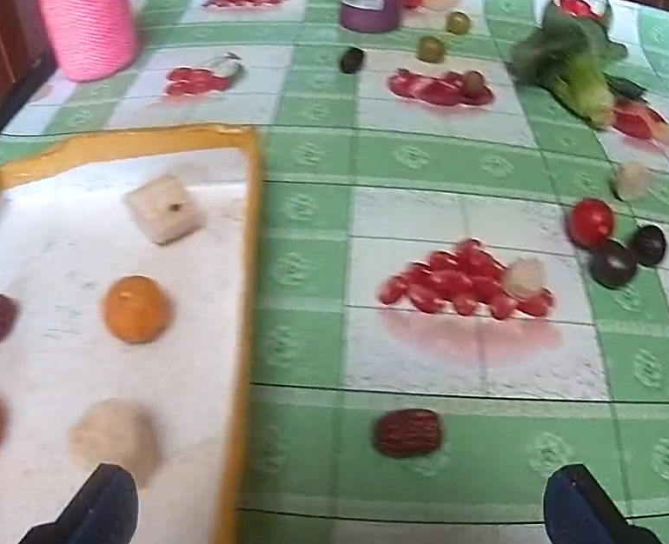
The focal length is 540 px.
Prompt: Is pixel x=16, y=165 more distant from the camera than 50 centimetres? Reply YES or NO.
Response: NO

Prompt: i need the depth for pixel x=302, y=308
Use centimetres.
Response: about 26.7 centimetres

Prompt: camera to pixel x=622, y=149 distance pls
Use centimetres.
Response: about 37.6 centimetres

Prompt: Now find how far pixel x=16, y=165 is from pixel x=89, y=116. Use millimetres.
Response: about 111 millimetres

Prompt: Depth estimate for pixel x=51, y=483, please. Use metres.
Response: about 0.200 metres

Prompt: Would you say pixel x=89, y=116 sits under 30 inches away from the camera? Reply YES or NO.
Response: YES

